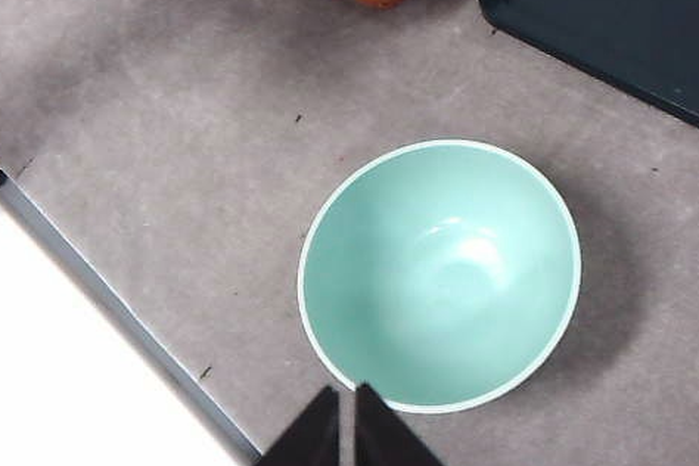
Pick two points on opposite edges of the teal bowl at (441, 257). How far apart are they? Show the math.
Real size ~ 11.4 cm
Edge pixels: (298, 276), (580, 276)
Size in pixels = 580 - 298 = 282 px
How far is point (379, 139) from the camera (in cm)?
37.2
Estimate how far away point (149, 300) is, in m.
0.391
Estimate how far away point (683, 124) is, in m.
0.314
